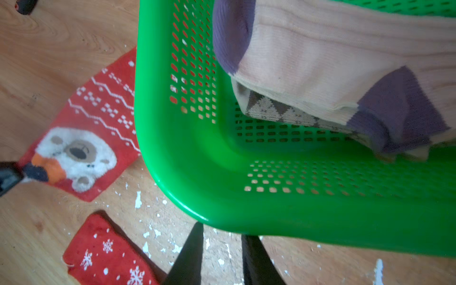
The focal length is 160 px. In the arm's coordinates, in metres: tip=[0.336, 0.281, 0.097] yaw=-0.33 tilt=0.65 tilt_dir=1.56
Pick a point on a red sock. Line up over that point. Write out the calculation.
Red sock: pixel (86, 149)
Spot straight below the gripper: (241, 201)
Gap right in the image: about -0.145 m
Gap up in the image: about 0.049 m
Image right, in the arm's axes = (cos(yaw), sin(yaw)) = (cos(-0.33), sin(-0.33)) = (0.946, -0.324)
Image up, in the arm's axes = (-sin(yaw), cos(yaw)) = (0.324, 0.946)
Move = gap right * image right + gap up * image up = -0.145 * (0.946, -0.324) + 0.049 * (0.324, 0.946) = (-0.121, 0.093) m
Goal = tip + move = (0.336, 0.281) + (-0.121, 0.093) = (0.215, 0.374) m
Length of the move = sqrt((-0.121)^2 + 0.093^2) = 0.153 m
Lined up before moving (within 0.02 m)? 0.153 >= 0.02, so no
